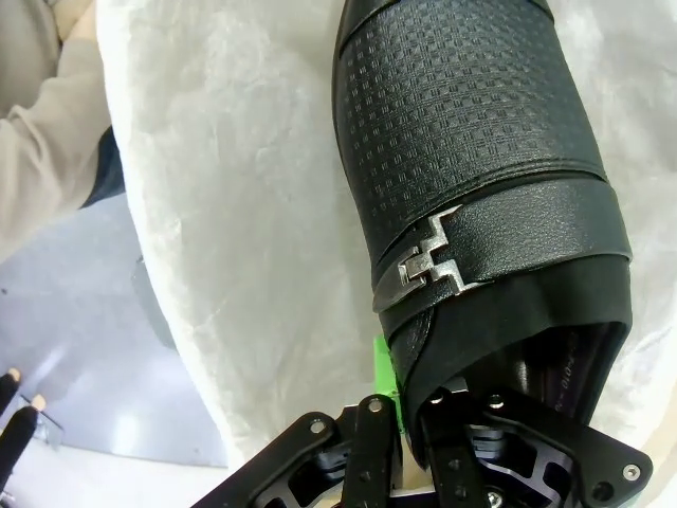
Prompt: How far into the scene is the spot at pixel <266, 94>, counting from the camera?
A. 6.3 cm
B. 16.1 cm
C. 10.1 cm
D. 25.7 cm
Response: B.

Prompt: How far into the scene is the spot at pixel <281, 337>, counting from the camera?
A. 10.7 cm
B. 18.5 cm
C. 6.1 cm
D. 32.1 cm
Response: B.

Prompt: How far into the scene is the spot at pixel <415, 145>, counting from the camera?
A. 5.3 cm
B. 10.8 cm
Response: B.

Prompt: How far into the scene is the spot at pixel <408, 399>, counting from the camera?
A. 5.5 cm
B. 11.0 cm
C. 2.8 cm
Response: B.

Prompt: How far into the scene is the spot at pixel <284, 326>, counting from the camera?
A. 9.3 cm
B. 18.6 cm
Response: B.

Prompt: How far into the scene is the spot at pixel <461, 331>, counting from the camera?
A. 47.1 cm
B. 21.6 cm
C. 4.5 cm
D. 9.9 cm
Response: D.

